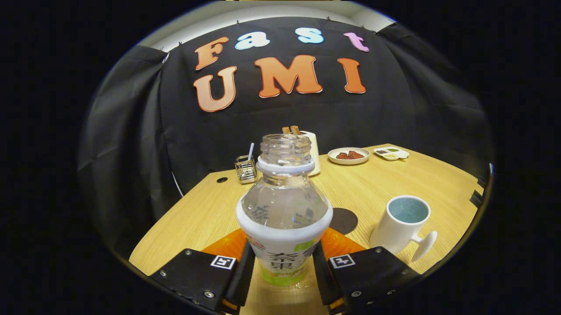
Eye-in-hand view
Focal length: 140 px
Operator: Please determine how far apart the uncapped bottle at 284,214 and the dark coaster at 344,220 are. Report lengths in inches. No need to be exact. Write numbers in words.
Robot: Nine inches.
Operator: hey which is further back, the dark coaster at 344,220 or pixel 291,112
Robot: Pixel 291,112.
Operator: quick q: the light wooden worktop at 210,210 farther from cam than the uncapped bottle at 284,214?
Robot: Yes.
Operator: Depth ordering question: pixel 379,176 in front of the small divided dish at 391,153 relative to the camera?
Robot: Yes.
Operator: What depth does the camera see pixel 308,231 at, in inches? No need to be exact. Write numbers in words.
Robot: Three inches.
